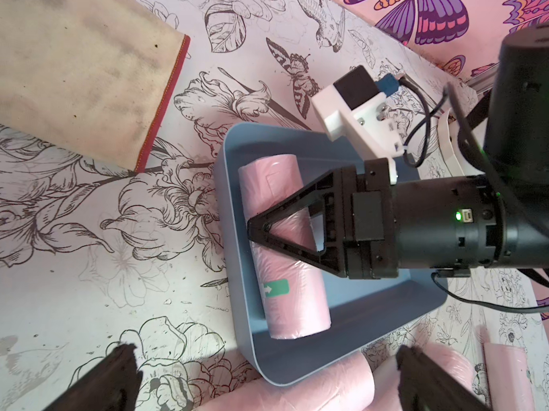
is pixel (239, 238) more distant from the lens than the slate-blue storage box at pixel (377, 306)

No.

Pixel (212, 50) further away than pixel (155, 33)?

Yes.

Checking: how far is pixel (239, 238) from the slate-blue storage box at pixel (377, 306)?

Roughly 6.9 inches in a straight line.

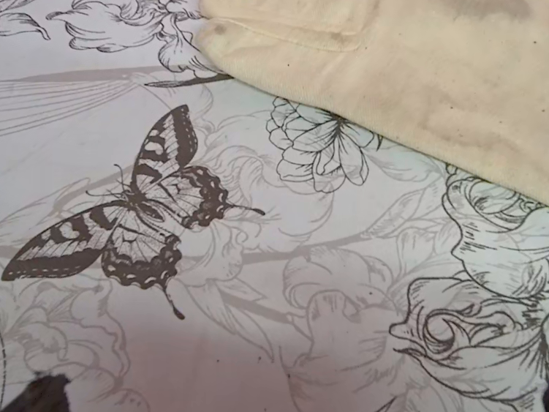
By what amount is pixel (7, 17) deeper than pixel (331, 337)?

Just about 3.4 inches.

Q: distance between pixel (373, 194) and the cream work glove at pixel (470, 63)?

Straight line: 3.0 inches.

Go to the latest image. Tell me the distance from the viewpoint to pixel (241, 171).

I'd estimate 8.0 inches.

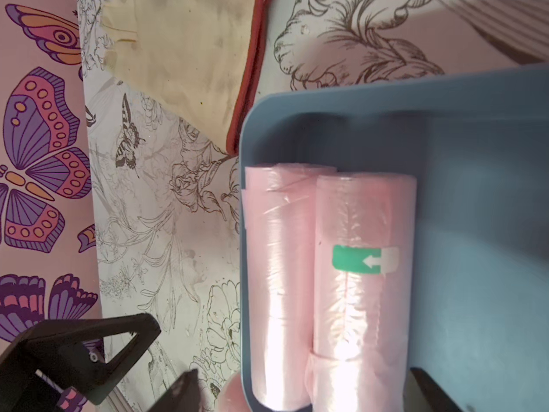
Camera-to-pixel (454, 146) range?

Pixel (454, 146) sits about 4.9 inches away.

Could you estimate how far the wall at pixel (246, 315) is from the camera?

The camera is 6.9 inches from the wall at pixel (246, 315).

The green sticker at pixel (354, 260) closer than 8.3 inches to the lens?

Yes.

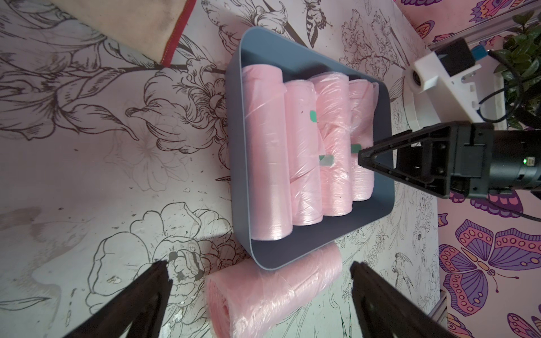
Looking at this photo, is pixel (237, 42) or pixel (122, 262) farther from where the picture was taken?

My answer is pixel (237, 42).

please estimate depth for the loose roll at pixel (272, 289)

Looks like 5.8 inches.

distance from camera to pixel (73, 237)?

Its depth is about 4.6 inches.

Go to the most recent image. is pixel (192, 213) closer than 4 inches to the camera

No.

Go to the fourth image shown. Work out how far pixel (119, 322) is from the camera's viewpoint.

Close to 2.5 inches.

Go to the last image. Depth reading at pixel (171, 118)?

Roughly 5.9 inches from the viewpoint.

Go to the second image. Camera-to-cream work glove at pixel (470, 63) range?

The cream work glove at pixel (470, 63) sits about 8.2 inches away.

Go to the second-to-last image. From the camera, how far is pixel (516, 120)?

I'd estimate 4.3 inches.

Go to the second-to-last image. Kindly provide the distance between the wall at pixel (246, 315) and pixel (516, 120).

6.3 inches or so.

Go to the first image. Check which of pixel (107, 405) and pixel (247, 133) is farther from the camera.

Pixel (247, 133), it's more distant.

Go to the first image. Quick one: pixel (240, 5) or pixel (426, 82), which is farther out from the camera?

That's pixel (426, 82).

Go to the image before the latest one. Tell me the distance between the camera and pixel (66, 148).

Close to 20.5 inches.

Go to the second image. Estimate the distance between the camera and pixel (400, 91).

I'd say 8.0 inches.

